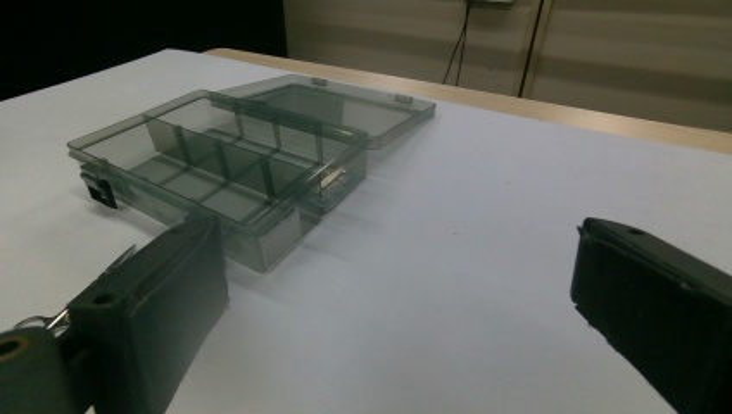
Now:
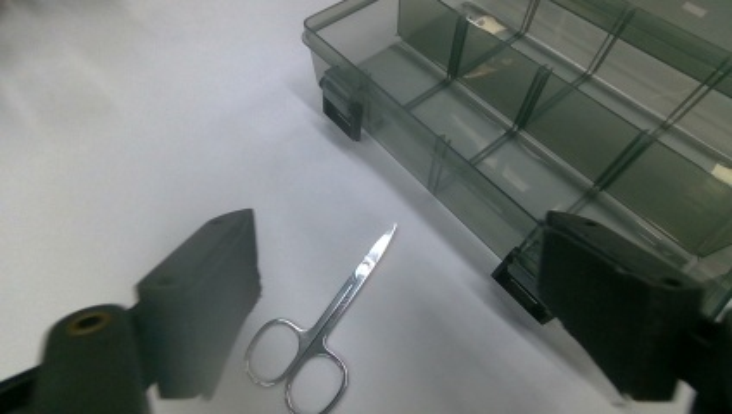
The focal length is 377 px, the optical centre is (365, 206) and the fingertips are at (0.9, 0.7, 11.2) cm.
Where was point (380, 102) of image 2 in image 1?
[126, 179]
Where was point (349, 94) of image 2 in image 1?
[96, 174]
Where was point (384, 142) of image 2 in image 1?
[138, 207]
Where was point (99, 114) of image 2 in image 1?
out of view
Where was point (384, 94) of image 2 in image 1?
[126, 173]
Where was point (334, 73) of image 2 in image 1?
[87, 166]
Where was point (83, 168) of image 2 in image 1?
out of view
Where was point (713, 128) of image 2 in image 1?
[334, 157]
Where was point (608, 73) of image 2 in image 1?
[285, 145]
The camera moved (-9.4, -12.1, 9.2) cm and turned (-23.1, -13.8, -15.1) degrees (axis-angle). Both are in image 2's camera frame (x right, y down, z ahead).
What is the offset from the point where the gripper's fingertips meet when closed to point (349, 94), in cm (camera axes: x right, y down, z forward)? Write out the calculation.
Match in image 1: (96, 174)
Lens distortion: small
Without the rotation = (96, 174) rotated by (23.1, 13.8, 15.1) degrees = (223, -40)
Parallax in y = -40 - 94 = -134 px
Pixels from centre = -40 - 206 = -246 px
Depth = (focal length * move down - pixels from centre * move ahead) / parallax = (377 * (-12.1) - (-246) * 9.2) / (-134) = (-4561.7 - (-2263.2)) / (-134) = -2298.5 / (-134) = 17.2 cm
Right of the camera = (x - centre x) * depth / focal length = (349 - 365) * 17.2 / 377 = -0.7 cm
Down from the camera = (y - centre y) * depth / focal length = (94 - 206) * 17.2 / 377 = -5.1 cm
From the fingertips = (right, down, depth) - fingertips = (-0.7, -5.1, 17.2) - (0.9, 0.7, 11.2) = (-1.6, -5.8, 6.0) cm
Would closing now pinch that exact spot? no
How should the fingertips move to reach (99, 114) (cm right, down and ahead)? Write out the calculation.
Match in image 1: out of view, so can't triangulate
Depth by eye ≈ 21.6 cm
Right of the camera ≈ -15.4 cm
Down from the camera ≈ -5.3 cm
From the fingertips = (right, down, depth) - fingertips = (-15.4, -5.3, 21.6) - (0.9, 0.7, 11.2) = (-16.3, -6.0, 10.4) cm
Would closing now pinch that exact spot? no
